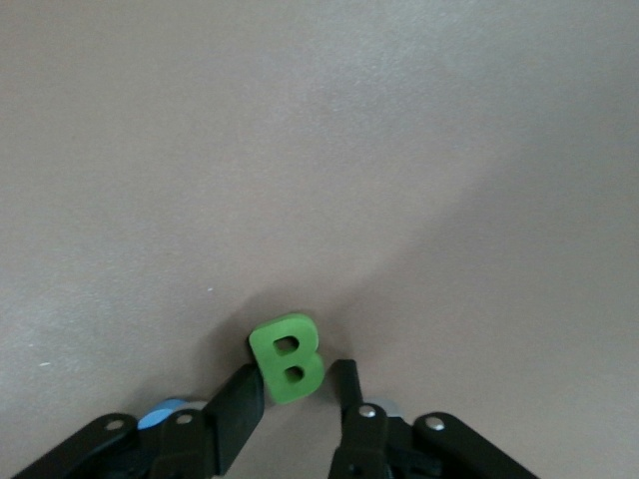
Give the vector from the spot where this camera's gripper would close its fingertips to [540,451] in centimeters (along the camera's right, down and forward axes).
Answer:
(10.6, 3.2, 0.2)

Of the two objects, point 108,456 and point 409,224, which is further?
point 409,224

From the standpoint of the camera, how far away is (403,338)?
15.8 centimetres

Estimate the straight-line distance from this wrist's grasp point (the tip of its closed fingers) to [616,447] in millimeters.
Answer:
144

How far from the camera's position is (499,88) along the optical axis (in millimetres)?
152

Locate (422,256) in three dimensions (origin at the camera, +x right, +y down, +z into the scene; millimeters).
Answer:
(41, 6, 156)

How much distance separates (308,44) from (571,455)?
0.673ft

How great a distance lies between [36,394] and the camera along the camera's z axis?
150mm

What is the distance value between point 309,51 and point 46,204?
0.115 m

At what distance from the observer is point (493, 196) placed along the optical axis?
0.156 metres

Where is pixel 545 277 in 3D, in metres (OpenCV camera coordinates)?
(0.093, 0.015, 0.160)

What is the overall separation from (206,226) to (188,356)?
0.053 metres

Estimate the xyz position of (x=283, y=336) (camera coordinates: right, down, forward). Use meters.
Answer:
(-0.014, 0.036, 0.144)

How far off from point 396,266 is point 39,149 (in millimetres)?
144

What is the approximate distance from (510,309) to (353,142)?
0.311ft

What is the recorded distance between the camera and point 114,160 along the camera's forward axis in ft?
0.477

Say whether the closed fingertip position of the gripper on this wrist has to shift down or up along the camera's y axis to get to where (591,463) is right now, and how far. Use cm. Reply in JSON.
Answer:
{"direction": "down", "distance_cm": 3.8}

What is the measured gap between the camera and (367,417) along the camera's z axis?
0.114 metres

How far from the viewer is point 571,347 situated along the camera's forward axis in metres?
0.163

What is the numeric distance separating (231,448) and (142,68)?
0.453 feet

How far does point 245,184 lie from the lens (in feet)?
0.490

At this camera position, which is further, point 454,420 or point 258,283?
point 258,283

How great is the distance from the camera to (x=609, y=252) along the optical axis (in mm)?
161

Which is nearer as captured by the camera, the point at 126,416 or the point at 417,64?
the point at 126,416

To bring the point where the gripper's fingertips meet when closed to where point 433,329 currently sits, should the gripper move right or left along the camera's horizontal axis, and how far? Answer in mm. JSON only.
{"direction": "right", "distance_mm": 57}
